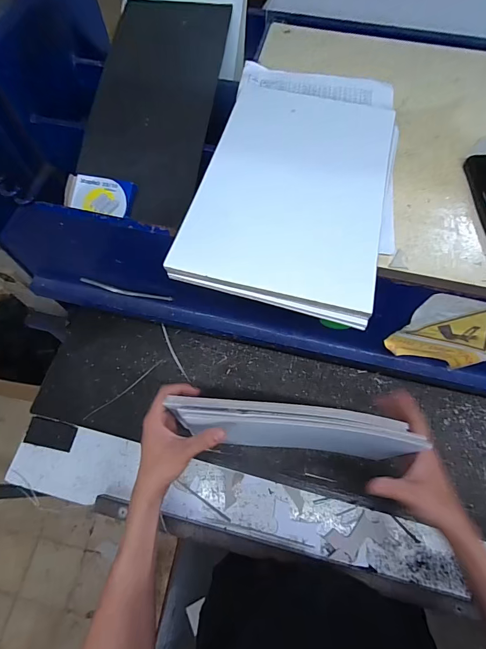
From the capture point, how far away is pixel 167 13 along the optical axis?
0.538 meters

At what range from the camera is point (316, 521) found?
579 mm

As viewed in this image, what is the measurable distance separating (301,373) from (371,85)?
0.459 metres

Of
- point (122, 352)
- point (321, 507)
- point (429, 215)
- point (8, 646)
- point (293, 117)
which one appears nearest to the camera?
point (429, 215)

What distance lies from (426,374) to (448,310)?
164 mm

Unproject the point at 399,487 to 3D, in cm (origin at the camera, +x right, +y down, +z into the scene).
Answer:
(18.8, 19.6, 42.7)

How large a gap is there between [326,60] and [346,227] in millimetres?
322

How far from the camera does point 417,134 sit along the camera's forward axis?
1.481ft

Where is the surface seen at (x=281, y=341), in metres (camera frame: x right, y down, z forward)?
(0.060, 0.026, 0.550)

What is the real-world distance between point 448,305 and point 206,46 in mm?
498

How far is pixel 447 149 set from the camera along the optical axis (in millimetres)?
442

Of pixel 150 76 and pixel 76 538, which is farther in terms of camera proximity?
pixel 76 538

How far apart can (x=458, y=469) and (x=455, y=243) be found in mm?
402

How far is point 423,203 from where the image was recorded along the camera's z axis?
0.410 m

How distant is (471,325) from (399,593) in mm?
418

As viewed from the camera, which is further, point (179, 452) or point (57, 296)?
point (57, 296)

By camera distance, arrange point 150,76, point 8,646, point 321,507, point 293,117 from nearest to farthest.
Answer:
point 293,117
point 150,76
point 321,507
point 8,646

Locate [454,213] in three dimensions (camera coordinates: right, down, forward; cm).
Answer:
(23.8, -12.4, 39.9)

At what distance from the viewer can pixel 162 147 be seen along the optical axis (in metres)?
0.474

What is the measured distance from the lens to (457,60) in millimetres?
511

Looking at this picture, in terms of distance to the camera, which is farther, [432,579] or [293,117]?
[432,579]

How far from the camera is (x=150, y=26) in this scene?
20.85 inches

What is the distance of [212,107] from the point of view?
0.483m
